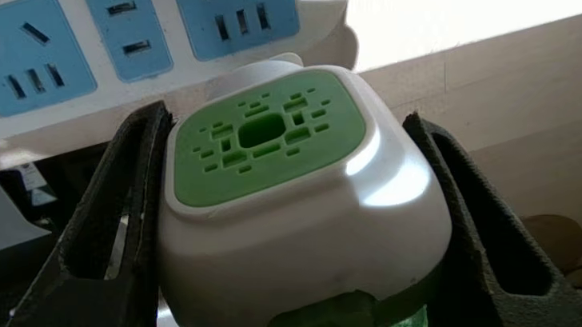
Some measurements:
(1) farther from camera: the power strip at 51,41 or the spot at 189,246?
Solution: power strip at 51,41
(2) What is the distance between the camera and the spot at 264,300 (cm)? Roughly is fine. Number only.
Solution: 8
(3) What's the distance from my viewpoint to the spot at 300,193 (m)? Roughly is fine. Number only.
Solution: 0.08
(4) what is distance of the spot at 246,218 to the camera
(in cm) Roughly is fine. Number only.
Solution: 8
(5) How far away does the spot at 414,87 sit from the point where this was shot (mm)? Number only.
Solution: 1125
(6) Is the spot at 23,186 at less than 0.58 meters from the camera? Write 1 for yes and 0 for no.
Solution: 0
